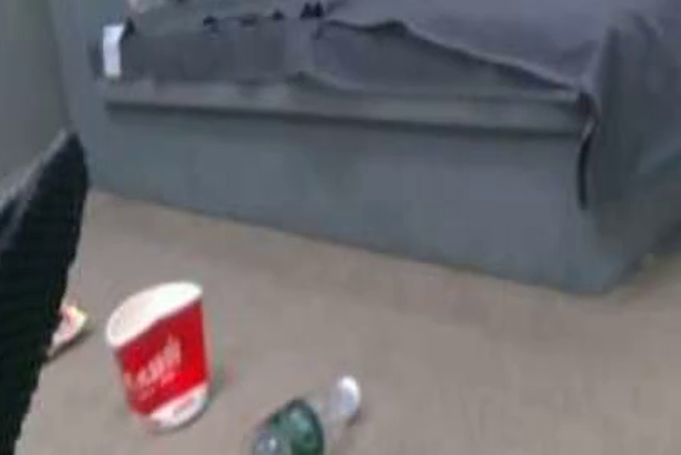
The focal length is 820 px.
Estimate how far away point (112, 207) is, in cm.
173.9
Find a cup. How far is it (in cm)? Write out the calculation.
Location: (160, 354)
Edges: (117, 360), (207, 352)
Span in pixels = sqrt((207 - 117)**2 + (360 - 352)**2) = 90 px
True span ~ 10.0 cm
Distance from the camera = focal length * true span / span in pixels = 820 * 10.0 / 90 = 91.1 cm
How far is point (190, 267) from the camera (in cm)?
134.9
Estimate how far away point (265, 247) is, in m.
1.37
